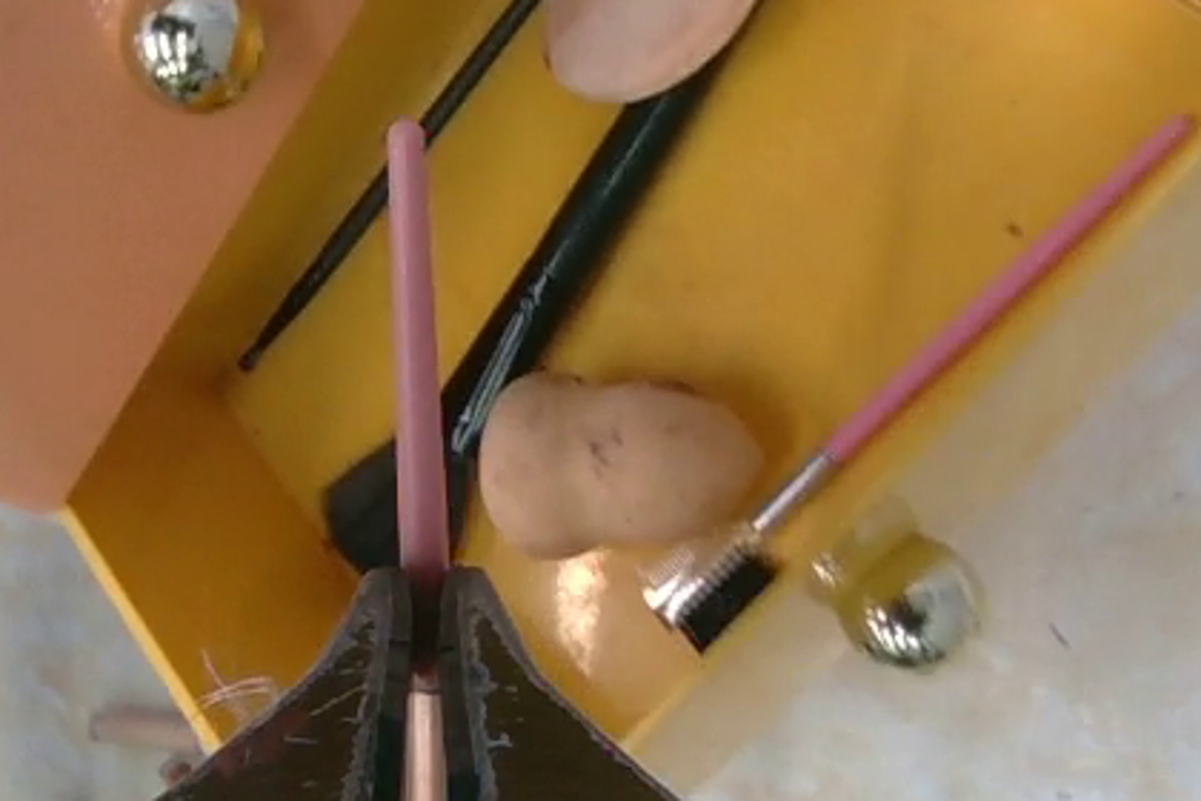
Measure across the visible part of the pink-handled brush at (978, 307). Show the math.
Physical span ≈ 12.8 cm
Opposite edges: (664, 622), (1154, 132)
Span in the image = √((1154 − 664)² + (622 − 132)²) = 693 px
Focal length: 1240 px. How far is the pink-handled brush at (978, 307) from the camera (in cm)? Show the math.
Depth = focal length × physical span / span in the image = 1240 × 12.8 / 693 = 22.9 cm
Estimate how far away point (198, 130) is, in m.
0.216
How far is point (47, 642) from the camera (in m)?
0.530
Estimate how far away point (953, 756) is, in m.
0.322
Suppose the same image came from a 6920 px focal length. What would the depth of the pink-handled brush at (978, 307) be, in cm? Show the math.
Depth = focal length × physical span / span in the image = 6920 × 12.8 / 693 = 127.8 cm
